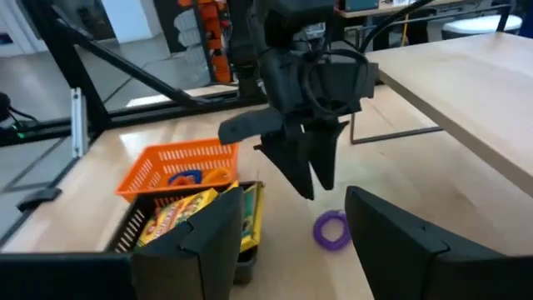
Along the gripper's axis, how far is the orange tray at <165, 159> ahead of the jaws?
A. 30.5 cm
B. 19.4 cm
A.
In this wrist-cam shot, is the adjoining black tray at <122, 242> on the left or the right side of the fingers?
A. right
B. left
B.
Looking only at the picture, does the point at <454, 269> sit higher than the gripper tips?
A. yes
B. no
B.
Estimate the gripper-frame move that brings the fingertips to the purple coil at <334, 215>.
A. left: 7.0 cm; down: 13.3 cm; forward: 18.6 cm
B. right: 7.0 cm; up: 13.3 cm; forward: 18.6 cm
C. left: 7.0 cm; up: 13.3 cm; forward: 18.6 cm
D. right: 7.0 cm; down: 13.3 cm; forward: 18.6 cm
D.
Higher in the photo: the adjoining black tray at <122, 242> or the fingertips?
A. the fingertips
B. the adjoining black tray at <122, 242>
A.
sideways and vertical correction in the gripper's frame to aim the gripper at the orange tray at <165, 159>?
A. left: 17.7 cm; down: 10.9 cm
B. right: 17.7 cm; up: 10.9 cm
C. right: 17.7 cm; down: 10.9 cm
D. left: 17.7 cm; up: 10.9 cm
A.
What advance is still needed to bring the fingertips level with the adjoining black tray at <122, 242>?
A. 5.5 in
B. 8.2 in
A.
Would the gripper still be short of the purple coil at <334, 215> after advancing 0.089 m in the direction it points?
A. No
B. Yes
B.
